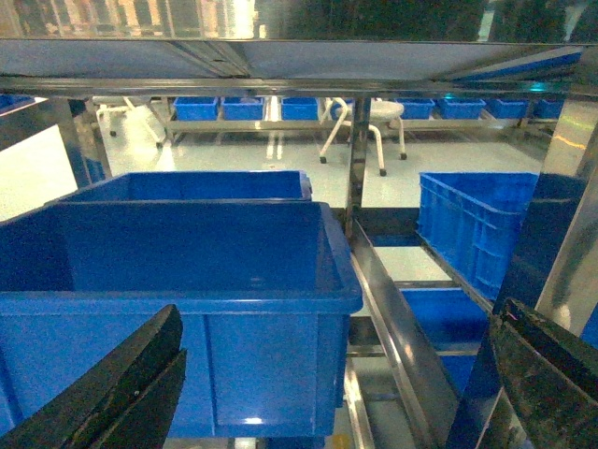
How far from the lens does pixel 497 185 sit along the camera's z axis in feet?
3.39

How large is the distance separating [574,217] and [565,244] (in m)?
0.02

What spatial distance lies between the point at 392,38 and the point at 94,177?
96.0cm

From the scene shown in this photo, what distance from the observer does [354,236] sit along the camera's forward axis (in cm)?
98.6

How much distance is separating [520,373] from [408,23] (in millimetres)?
123

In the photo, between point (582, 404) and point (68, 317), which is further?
point (68, 317)

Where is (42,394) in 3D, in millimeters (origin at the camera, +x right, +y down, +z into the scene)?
(-252, 153, 357)

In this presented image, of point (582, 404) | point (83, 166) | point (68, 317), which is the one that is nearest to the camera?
point (582, 404)

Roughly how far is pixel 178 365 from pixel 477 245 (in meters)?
0.67

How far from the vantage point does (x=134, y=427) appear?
7.7cm

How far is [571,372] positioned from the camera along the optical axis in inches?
2.94

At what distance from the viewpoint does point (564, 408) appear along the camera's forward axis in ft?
0.25

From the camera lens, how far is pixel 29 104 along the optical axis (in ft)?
2.59

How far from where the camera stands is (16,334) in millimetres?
330

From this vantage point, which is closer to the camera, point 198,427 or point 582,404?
point 582,404

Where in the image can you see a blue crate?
[188, 282]

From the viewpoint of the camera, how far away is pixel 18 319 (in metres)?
0.32

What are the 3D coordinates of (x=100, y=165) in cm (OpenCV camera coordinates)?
(-50.3, -16.7, 91.4)
